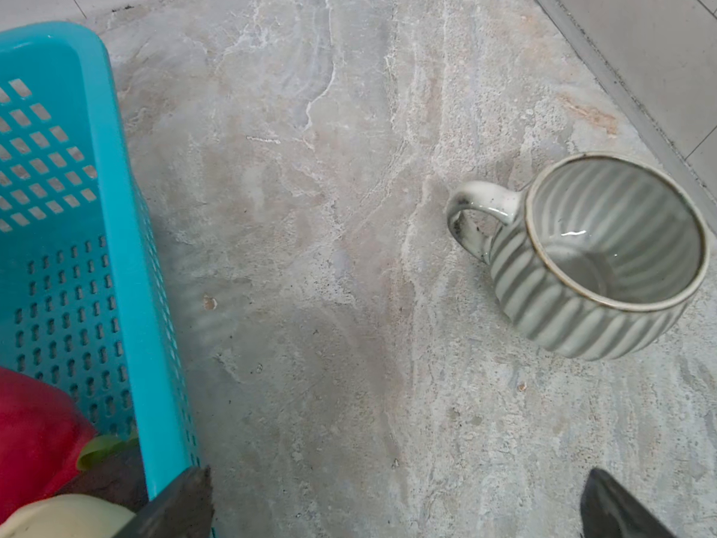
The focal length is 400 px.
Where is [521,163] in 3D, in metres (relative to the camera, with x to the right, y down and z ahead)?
(0.122, -0.073, 0.287)

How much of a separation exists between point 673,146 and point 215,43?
411 millimetres

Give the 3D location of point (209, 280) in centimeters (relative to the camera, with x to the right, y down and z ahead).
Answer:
(-9.5, 0.6, 27.4)

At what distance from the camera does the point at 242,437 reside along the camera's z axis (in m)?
0.235

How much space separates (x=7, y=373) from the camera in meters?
0.203

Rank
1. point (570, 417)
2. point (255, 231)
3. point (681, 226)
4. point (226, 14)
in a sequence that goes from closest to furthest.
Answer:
point (681, 226), point (570, 417), point (255, 231), point (226, 14)

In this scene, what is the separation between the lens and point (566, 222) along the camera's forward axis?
233mm

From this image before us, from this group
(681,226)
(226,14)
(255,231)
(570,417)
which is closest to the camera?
(681,226)

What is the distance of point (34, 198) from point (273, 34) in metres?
0.217

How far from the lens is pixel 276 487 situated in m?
0.223

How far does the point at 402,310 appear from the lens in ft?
0.830

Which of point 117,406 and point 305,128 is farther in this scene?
point 305,128

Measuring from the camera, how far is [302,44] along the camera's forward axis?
0.355 metres

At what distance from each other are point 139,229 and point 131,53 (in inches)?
10.76

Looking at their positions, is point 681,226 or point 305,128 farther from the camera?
point 305,128

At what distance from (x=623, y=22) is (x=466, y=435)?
35.9 centimetres

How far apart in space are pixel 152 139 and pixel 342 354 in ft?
0.721

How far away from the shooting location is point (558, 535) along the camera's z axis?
200 millimetres

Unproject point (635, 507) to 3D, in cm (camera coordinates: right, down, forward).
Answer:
(5.3, 4.3, 7.4)

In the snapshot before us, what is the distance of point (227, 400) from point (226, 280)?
0.070m

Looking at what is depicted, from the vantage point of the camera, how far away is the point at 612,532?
0.074 m

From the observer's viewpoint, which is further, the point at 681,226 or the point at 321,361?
the point at 321,361

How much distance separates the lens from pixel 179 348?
259 millimetres
